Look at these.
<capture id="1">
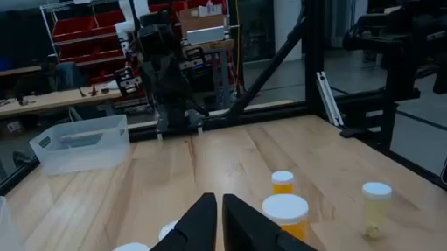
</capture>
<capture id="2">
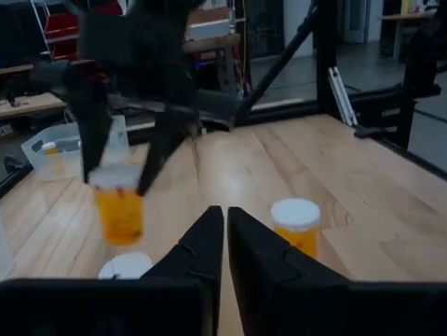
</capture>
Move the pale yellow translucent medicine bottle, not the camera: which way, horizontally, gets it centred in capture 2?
right
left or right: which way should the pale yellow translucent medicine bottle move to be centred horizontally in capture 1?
left
